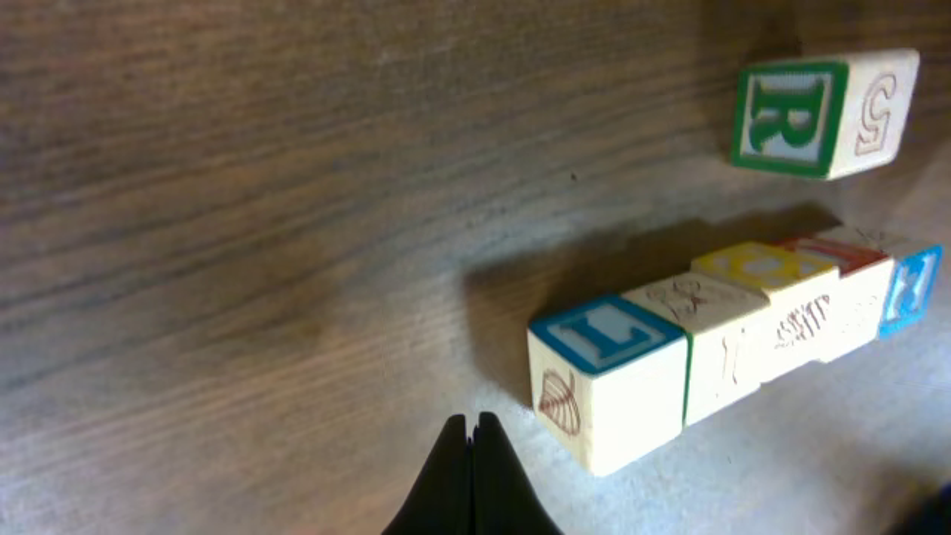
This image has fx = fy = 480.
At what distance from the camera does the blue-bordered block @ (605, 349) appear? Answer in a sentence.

Relative to the camera, the blue-bordered block @ (605, 349) sits at a depth of 11.8 centimetres.

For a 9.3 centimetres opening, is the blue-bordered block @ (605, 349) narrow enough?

Yep.

